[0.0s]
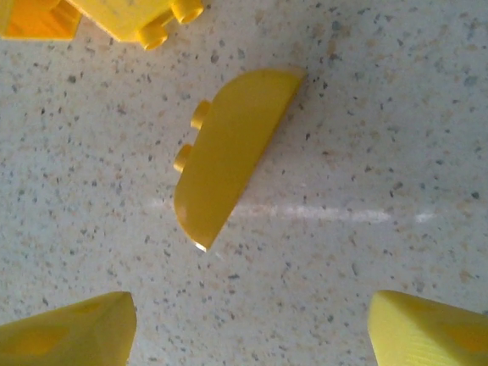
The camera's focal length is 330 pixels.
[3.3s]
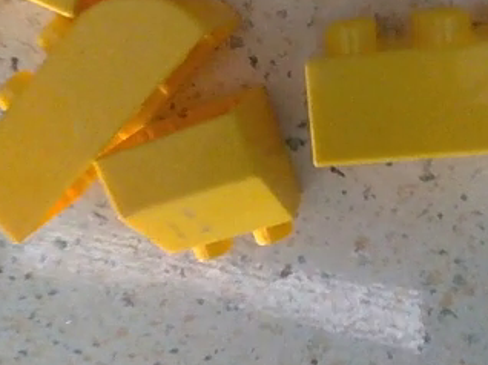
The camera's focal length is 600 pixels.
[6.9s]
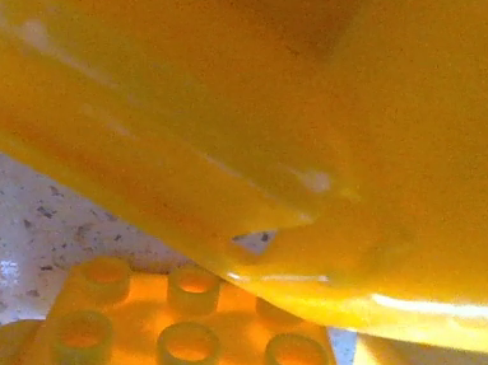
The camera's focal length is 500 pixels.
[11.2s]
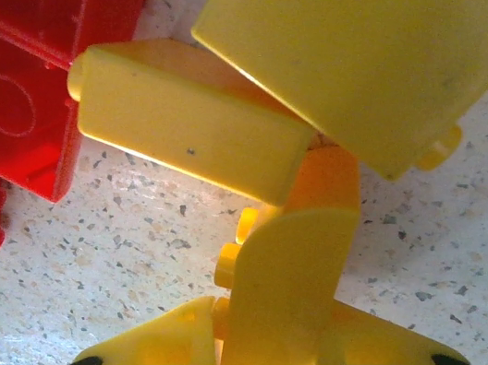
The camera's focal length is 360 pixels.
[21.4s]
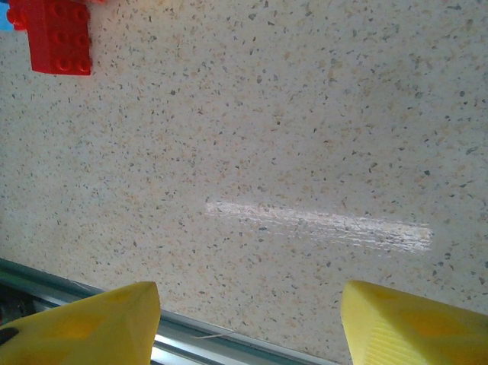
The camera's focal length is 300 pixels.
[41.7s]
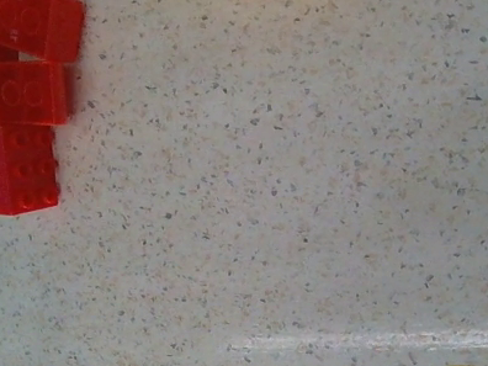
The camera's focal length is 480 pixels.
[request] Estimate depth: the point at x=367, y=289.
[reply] 218 millimetres.
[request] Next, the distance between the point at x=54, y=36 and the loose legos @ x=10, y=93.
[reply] 42 millimetres.
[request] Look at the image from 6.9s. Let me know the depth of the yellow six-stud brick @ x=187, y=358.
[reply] 77 millimetres.
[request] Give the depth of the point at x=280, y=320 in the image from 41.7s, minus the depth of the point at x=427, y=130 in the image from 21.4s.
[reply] 92 millimetres.
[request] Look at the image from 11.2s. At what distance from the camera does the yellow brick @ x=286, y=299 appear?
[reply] 70 millimetres.
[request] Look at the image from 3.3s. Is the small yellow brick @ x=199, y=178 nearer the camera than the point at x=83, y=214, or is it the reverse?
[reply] The small yellow brick @ x=199, y=178.
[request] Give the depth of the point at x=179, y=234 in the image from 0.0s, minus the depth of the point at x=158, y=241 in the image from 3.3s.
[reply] 20 millimetres.
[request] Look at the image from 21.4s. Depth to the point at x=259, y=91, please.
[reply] 178 millimetres.
